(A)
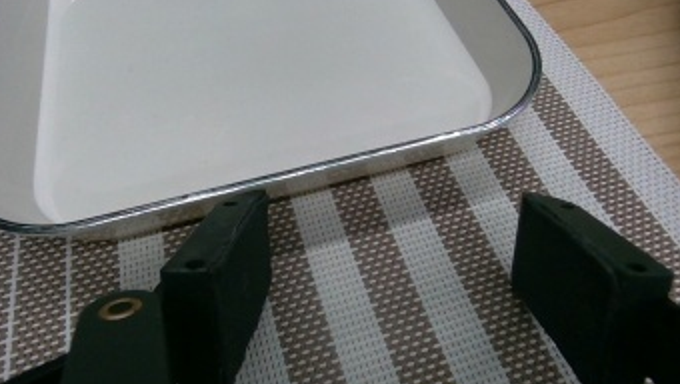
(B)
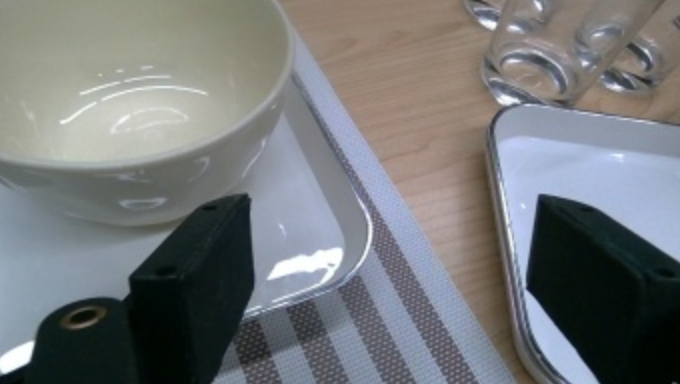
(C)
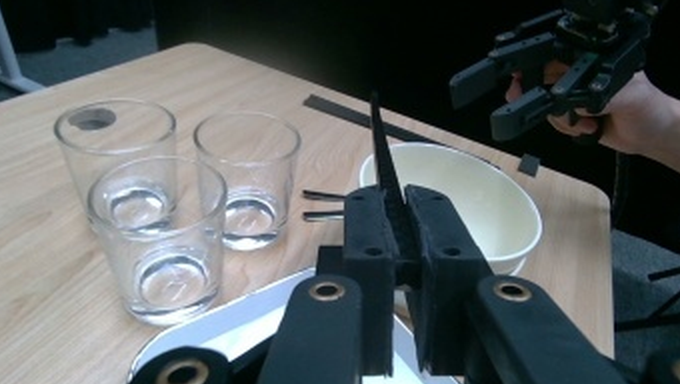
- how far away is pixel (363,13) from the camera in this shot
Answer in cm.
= 92.0
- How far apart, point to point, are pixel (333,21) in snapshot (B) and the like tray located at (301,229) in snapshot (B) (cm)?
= 16.2
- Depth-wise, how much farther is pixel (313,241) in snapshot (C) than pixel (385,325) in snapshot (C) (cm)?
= 27.5
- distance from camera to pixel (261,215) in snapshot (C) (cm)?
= 31.6
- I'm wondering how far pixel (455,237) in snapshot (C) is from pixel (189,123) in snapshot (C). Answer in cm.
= 43.1
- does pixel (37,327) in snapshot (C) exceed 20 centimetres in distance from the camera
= Yep.
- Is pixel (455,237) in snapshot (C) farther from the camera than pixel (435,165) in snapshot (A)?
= Nope.
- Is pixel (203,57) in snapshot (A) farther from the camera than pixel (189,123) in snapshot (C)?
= Nope.
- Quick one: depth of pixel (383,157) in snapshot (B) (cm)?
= 22.6
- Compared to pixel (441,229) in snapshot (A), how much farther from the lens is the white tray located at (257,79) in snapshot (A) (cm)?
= 2.9
